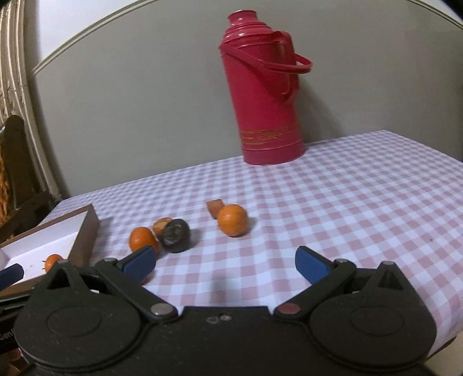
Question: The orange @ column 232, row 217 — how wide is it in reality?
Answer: About 35mm.

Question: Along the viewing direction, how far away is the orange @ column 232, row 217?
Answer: Its depth is about 242mm.

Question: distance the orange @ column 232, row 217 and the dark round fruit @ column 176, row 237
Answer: About 70mm apart.

